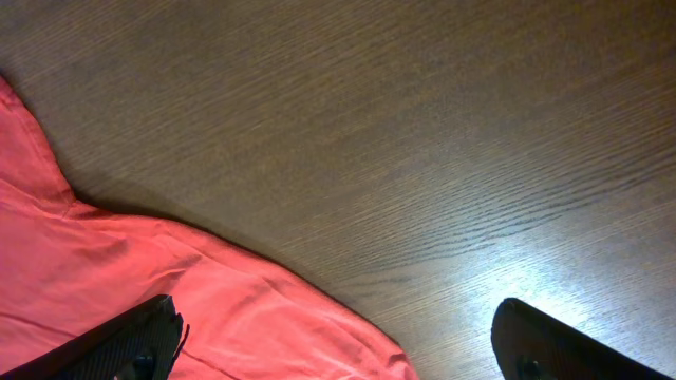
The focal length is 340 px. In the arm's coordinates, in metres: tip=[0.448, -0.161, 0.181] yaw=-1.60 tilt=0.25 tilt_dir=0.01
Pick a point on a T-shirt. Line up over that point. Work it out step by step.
T-shirt: pixel (90, 259)
Where the gripper would land: (338, 191)
Offset right in the picture ≈ -0.217 m
Offset up in the picture ≈ -0.063 m
Picture right, in the arm's axes = (cos(yaw), sin(yaw)) = (cos(-1.60), sin(-1.60)) = (-0.029, -1.000)
Picture up, in the arm's axes = (-sin(yaw), cos(yaw)) = (1.000, -0.029)
Move = offset right × picture right + offset up × picture up = -0.217 × (-0.029, -1.000) + (-0.063) × (1.000, -0.029) = (-0.057, 0.219) m
Goal = tip + move = (0.448, -0.161) + (-0.057, 0.219) = (0.391, 0.058) m
Distance to move = √((-0.057)² + 0.219²) = 0.226 m
Already lined up (within 0.02 m)? 0.226 ≥ 0.02, so no
